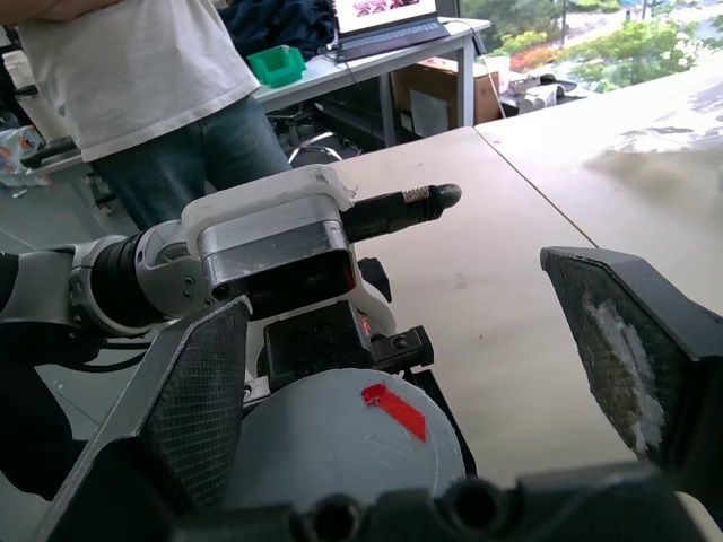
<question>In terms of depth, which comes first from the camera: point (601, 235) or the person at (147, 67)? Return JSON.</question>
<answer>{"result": "point (601, 235)"}</answer>
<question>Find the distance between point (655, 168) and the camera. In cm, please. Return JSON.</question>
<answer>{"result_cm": 43.3}</answer>
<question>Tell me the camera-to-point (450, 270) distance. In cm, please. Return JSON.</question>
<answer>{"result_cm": 38.5}</answer>
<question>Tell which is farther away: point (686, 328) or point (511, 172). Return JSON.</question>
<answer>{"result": "point (511, 172)"}</answer>
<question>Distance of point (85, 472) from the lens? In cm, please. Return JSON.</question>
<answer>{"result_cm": 5.6}</answer>
